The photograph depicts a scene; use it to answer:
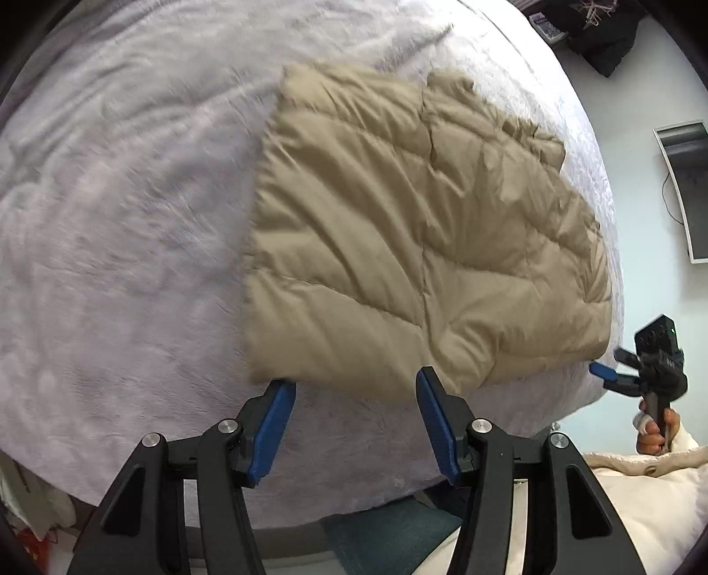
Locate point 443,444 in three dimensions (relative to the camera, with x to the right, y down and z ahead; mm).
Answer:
(28, 48, 71)

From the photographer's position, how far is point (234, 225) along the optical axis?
0.20m

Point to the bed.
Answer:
[110,230]

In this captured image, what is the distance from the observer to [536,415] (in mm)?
307

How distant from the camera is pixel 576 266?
256 millimetres

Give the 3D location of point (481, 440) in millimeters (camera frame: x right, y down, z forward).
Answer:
(36, 43, 63)

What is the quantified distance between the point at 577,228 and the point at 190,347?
1.390 feet

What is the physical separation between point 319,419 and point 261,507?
0.328 ft

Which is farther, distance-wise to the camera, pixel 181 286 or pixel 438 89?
pixel 438 89

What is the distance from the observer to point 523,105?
39.8cm

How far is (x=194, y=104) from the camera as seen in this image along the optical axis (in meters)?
0.19

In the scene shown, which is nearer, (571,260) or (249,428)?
(249,428)

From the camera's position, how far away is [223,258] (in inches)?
7.46

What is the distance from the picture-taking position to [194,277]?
18.0cm

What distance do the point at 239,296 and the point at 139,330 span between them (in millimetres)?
86

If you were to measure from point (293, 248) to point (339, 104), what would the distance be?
0.374 feet

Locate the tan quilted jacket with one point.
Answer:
(420, 248)

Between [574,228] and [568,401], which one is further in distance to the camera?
[568,401]

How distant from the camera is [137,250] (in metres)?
0.16
